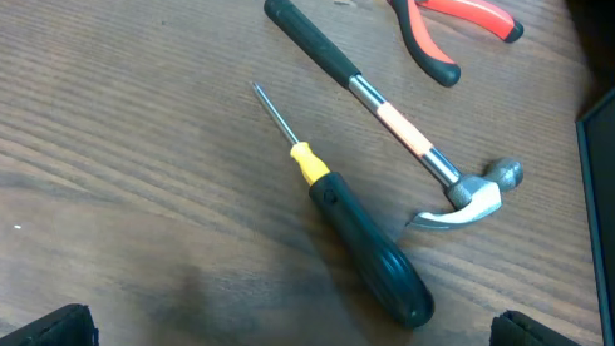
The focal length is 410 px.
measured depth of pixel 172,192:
194 millimetres
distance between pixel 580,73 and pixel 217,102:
235 millimetres
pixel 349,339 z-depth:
170 millimetres
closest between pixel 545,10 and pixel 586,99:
Pixel 586,99
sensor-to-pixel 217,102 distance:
224 millimetres
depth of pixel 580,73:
273 millimetres
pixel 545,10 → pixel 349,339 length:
277 millimetres
